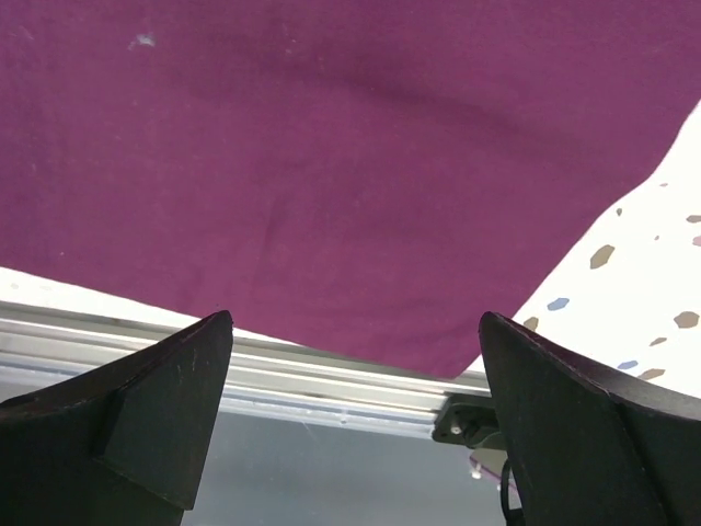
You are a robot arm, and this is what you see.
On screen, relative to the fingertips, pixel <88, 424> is lower.
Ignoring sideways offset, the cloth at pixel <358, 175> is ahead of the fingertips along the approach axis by 11 cm.
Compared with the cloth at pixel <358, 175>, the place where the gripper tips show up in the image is lower.
